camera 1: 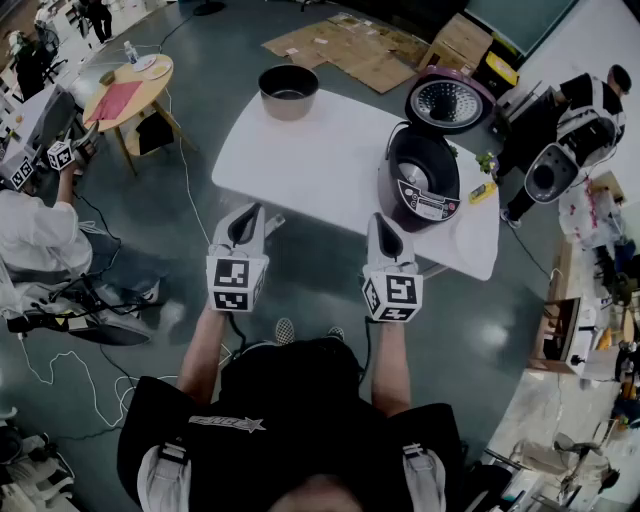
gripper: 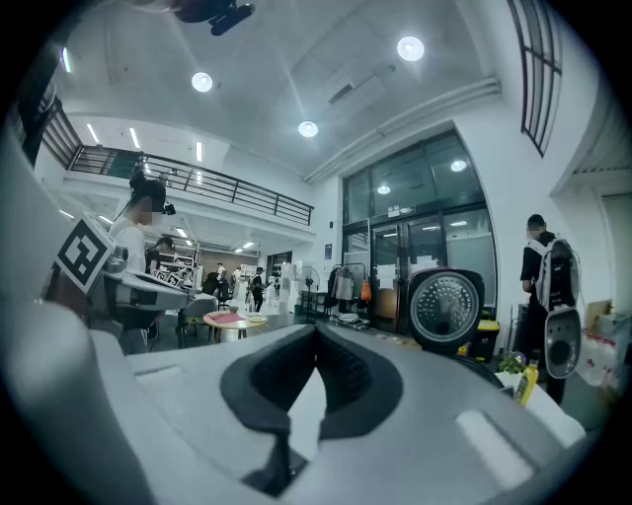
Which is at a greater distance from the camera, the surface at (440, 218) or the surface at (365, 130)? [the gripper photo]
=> Looks like the surface at (365, 130).
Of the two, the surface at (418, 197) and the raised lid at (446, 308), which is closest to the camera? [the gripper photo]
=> The raised lid at (446, 308) is closest.
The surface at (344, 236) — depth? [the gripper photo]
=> Roughly 14 feet.
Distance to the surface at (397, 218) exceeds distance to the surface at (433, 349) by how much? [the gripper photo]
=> by 9 feet
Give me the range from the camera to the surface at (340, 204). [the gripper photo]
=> Its depth is about 14 feet.
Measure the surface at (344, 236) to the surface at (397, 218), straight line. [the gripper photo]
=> 5 feet or so.
